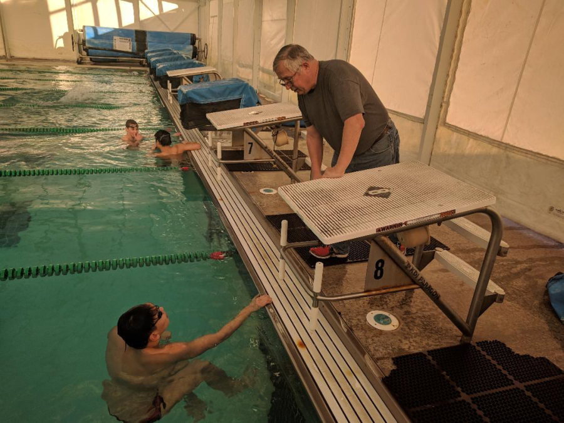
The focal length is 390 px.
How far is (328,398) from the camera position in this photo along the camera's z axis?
2.15 metres

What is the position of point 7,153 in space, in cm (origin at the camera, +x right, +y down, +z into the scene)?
(-464, -97, 666)

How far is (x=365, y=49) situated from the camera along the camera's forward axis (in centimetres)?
686

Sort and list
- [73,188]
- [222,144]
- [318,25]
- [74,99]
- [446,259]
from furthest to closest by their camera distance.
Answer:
[74,99] → [318,25] → [222,144] → [73,188] → [446,259]

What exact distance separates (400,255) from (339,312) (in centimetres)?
81

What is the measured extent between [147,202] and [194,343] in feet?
10.0

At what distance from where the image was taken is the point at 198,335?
3.13 meters

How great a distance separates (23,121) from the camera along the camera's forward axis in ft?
28.6

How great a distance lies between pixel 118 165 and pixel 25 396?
4.54m

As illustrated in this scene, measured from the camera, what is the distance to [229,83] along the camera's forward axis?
6809 millimetres

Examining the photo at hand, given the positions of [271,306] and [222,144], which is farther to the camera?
[222,144]

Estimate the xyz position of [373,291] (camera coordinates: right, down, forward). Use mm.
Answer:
(540, 472, 2322)

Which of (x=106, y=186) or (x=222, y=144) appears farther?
(x=222, y=144)

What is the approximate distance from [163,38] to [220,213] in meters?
17.4

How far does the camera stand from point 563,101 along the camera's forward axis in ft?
12.6

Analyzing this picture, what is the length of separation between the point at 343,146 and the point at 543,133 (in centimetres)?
287

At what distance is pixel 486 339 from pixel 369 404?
957 mm

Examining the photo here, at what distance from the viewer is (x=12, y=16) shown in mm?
18531

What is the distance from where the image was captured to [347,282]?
306 centimetres

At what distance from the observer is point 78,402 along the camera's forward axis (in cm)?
250

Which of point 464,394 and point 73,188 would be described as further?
point 73,188

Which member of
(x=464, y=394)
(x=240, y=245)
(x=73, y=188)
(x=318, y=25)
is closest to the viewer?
(x=464, y=394)

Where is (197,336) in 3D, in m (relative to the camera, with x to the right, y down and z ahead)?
(-0.67, 0.99, 3.13)
